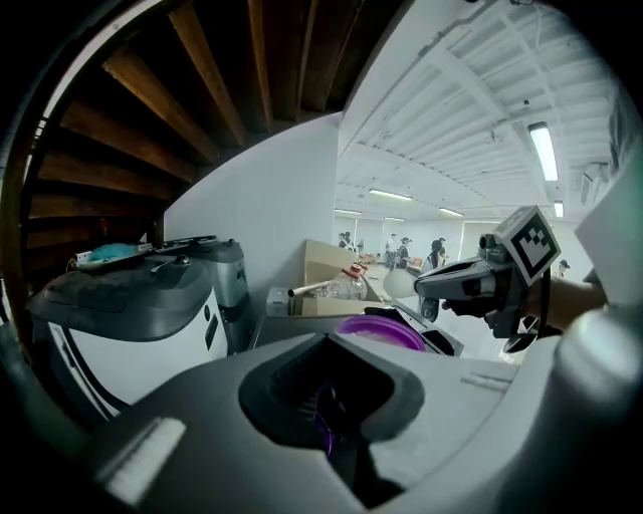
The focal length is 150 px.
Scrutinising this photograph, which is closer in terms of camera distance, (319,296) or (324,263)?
(319,296)

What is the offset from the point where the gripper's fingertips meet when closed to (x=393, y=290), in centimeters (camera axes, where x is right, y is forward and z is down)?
(9.9, 10.8, -0.5)

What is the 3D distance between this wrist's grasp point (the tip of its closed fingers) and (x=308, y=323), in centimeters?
48.0

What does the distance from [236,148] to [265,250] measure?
0.970 meters

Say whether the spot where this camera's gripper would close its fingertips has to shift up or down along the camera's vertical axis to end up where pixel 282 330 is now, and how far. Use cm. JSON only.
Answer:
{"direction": "down", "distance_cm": 19.4}

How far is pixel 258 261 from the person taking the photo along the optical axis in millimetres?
1365

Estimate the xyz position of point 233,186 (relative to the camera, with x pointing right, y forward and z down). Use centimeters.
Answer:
(-79.6, 116.4, -64.7)

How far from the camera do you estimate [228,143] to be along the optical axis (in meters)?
0.951

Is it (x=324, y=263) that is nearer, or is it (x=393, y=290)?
(x=393, y=290)

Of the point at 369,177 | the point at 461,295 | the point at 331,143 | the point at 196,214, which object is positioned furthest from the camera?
the point at 369,177

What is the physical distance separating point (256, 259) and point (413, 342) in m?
1.377

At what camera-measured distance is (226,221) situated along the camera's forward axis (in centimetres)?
121.6

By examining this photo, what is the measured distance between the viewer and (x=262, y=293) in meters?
1.427

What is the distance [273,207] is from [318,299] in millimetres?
955

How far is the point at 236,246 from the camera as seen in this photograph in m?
0.992

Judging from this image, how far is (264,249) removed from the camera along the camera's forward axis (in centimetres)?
136.2

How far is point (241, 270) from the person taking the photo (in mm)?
1048

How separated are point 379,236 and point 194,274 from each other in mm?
5404

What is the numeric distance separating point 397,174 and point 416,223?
8.985 feet

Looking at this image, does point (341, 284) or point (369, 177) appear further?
point (369, 177)

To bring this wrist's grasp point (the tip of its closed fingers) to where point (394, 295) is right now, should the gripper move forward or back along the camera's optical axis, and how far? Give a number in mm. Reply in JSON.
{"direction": "forward", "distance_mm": 109}

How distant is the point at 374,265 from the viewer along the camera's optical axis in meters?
5.200

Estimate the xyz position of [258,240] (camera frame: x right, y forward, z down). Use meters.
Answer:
(-0.592, 1.330, -0.169)

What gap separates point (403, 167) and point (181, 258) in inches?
114.84

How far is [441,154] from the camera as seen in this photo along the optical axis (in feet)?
5.442

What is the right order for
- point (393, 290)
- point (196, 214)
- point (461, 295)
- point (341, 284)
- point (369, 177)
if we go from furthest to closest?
1. point (369, 177)
2. point (196, 214)
3. point (341, 284)
4. point (393, 290)
5. point (461, 295)

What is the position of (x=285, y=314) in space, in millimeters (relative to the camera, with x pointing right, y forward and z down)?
(-267, 1035, 402)
